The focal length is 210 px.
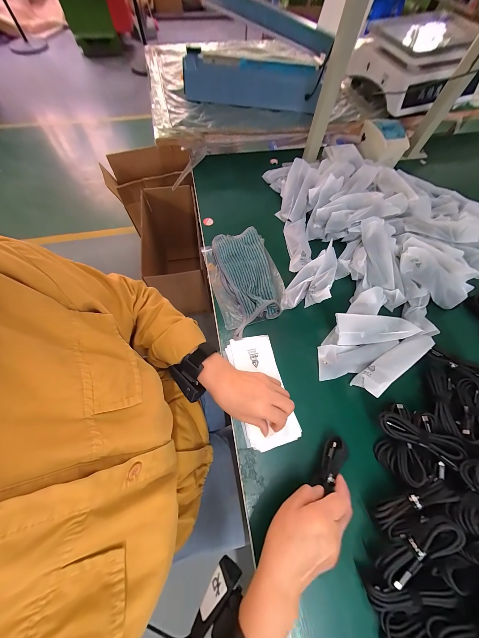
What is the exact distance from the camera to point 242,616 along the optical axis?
0.22 m

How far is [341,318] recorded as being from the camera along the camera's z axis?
0.38 meters

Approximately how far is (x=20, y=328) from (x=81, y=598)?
19.3 centimetres

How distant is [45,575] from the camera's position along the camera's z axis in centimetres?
13.4

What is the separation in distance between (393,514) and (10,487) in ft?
1.36

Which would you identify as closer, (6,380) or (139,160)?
(6,380)

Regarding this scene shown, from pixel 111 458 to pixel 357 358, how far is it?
38.0cm

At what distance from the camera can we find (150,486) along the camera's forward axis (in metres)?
0.20

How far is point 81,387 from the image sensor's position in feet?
0.56

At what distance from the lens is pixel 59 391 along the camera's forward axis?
0.16 m

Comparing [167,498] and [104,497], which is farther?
[167,498]

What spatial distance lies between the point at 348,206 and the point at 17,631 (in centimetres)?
65.7

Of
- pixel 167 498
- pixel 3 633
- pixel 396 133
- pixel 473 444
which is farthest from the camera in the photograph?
pixel 396 133

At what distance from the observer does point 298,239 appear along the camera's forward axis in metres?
0.48

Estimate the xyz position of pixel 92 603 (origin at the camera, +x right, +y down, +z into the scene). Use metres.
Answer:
(-0.102, 0.198, 0.146)

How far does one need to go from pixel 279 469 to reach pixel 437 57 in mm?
975

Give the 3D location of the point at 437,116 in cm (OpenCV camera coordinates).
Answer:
(50.8, -52.1, 54.0)

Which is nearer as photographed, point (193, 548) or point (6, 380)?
point (6, 380)

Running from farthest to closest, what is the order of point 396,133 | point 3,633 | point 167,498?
1. point 396,133
2. point 167,498
3. point 3,633

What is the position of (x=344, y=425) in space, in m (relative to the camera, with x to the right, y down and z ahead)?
(0.184, 0.187, 0.369)

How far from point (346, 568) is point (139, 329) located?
0.45m

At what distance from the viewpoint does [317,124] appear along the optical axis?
0.52m

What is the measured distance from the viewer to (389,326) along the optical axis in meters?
0.39
